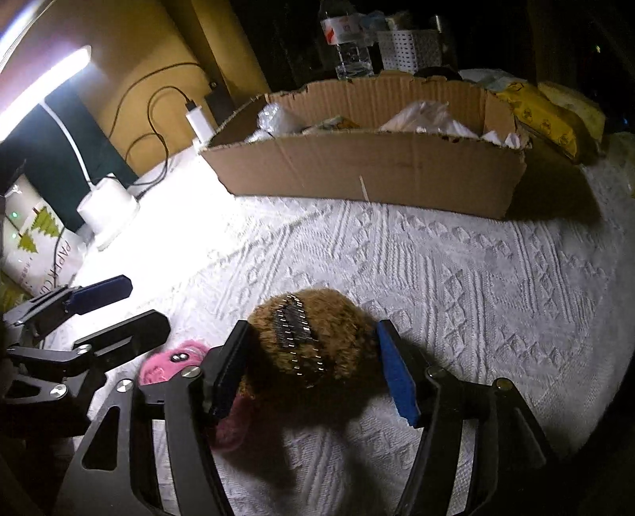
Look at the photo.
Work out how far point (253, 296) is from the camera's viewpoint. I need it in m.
Approx. 0.163 m
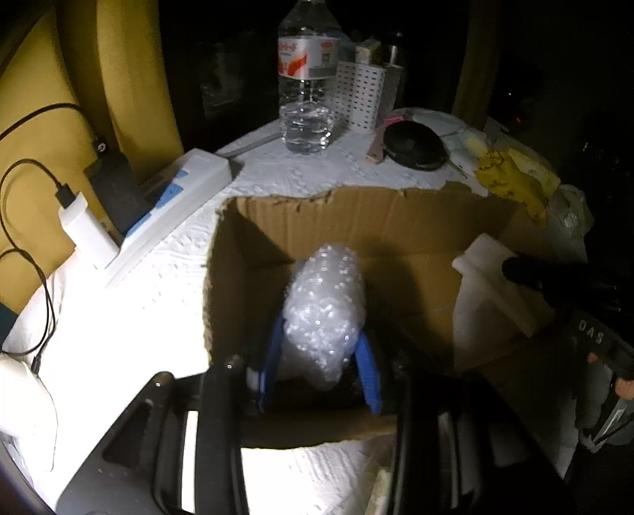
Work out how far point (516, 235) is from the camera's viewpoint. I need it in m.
Approx. 0.179 m
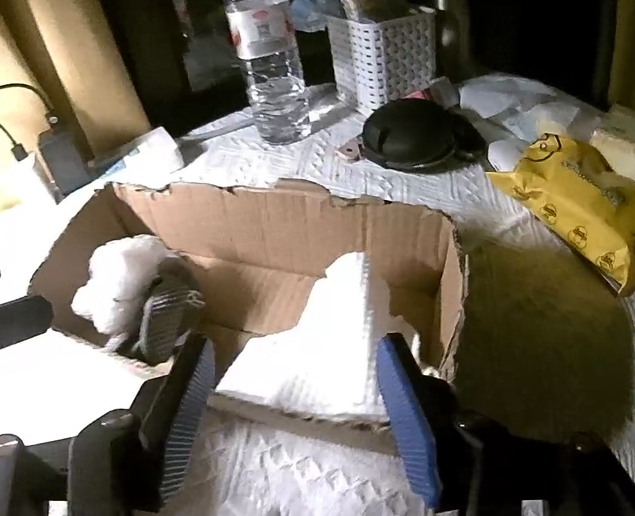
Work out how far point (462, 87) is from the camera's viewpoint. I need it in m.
Approx. 0.410 m
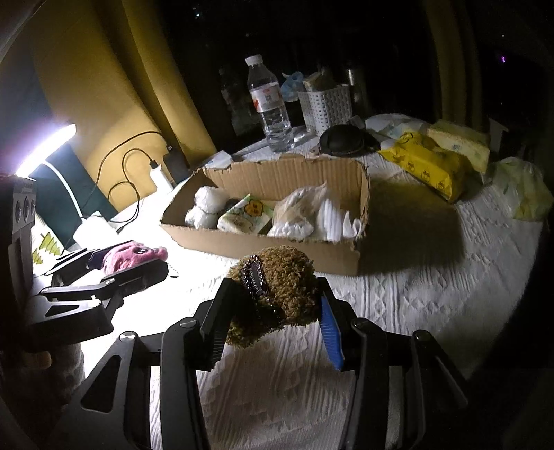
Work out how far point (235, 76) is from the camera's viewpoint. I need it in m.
Approx. 0.468 m
